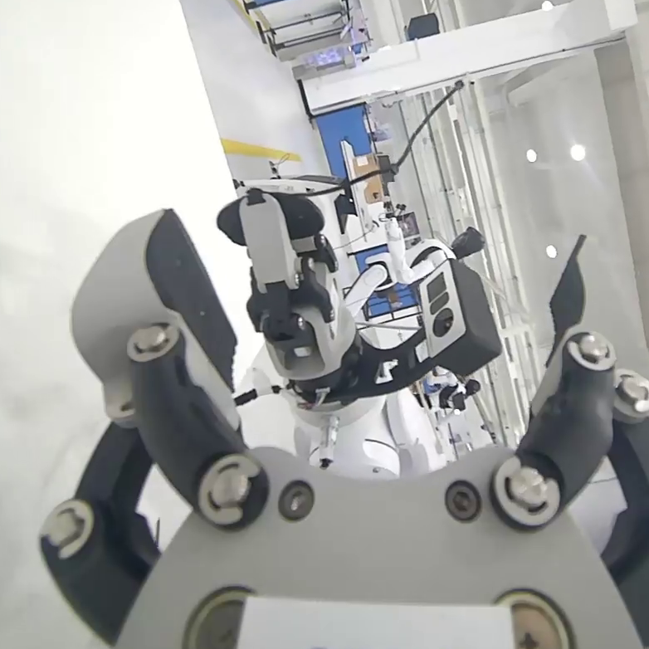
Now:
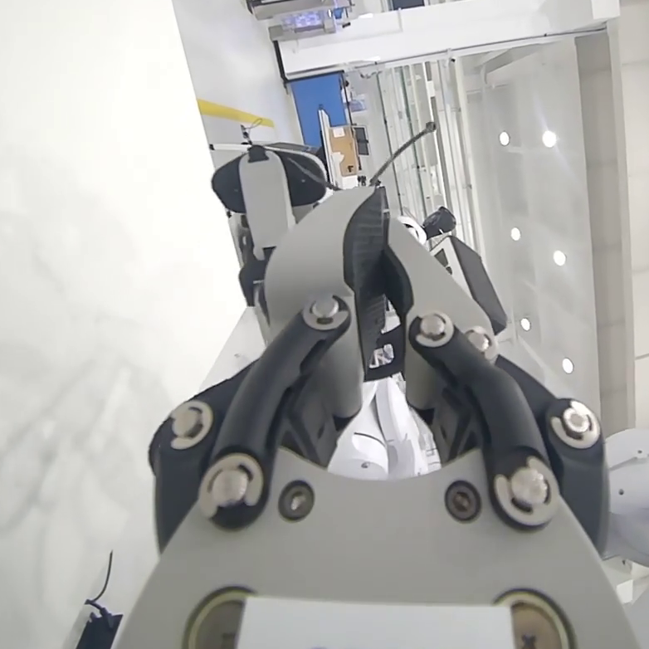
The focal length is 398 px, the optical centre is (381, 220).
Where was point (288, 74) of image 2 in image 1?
[313, 110]
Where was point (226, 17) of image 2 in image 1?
[251, 62]
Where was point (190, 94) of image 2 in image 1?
[214, 136]
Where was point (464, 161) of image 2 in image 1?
[492, 181]
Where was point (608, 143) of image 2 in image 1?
[640, 152]
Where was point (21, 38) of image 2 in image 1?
[55, 95]
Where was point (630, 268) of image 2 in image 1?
out of view
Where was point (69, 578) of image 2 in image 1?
hidden
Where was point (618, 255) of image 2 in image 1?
out of view
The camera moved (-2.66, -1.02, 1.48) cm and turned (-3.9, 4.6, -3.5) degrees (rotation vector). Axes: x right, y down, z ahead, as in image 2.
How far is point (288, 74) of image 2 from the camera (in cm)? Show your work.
Match in image 1: (313, 110)
Lens distortion: small
With the camera's turn undone = (313, 110) rotated by (3.9, -4.6, 3.5) degrees = (286, 73)
Parallax in x = 286 - 288 = -2 px, too small to triangulate
Depth by eye ~ 447.5 cm
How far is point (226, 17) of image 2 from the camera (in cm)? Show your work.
Match in image 1: (251, 62)
Lens distortion: small
With the camera's turn undone = (251, 62) rotated by (3.9, -4.6, 3.5) degrees = (221, 15)
Parallax in x = 221 - 226 = -5 px, too small to triangulate
Depth by eye ~ 330.7 cm
